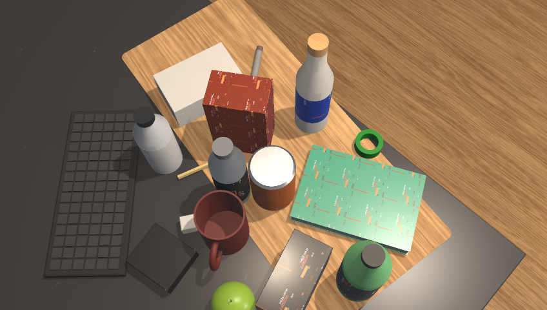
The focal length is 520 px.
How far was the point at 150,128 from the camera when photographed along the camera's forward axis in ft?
2.571

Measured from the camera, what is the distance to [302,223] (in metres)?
0.861

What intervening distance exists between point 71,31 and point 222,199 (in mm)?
508

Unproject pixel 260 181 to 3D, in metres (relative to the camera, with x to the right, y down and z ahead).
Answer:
(-0.019, 0.040, 0.776)

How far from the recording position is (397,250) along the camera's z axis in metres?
0.834

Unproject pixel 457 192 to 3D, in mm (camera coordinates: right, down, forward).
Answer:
(554, 113, 1549)

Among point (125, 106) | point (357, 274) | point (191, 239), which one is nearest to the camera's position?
point (357, 274)

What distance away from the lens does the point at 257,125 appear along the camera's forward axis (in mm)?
811

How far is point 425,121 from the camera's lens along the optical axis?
165.1 cm

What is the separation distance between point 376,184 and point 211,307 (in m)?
0.333

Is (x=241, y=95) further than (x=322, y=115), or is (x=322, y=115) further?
(x=322, y=115)

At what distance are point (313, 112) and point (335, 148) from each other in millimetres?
94

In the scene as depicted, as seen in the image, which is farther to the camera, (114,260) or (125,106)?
(125,106)

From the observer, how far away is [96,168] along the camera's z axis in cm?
89.5

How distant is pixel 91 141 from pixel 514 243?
1.196 m

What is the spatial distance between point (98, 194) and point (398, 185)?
507mm

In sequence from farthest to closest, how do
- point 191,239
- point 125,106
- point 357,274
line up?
point 125,106, point 191,239, point 357,274

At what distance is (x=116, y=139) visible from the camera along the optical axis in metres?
0.918

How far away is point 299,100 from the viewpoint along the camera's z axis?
84.5 centimetres

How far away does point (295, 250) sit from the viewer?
0.757m

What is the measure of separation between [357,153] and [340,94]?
81.5 cm

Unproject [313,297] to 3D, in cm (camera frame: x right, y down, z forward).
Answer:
(6.2, 22.4, 81.2)
